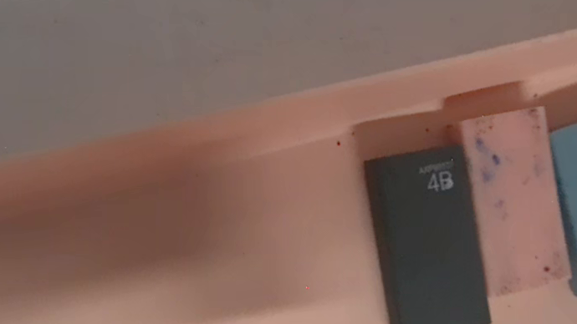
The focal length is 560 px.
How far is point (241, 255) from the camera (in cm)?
14.2
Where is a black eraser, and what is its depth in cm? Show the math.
Location: (419, 193)
Endpoints: (378, 254), (477, 237)
Size in pixels = sqrt((477 - 378)^2 + (254 - 237)^2) = 100 px
Real size: about 2.6 cm
Depth = focal length * real size / size in pixels = 560 * 2.6 / 100 = 14.6 cm
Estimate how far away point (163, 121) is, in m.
0.139
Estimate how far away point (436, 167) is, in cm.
14.2
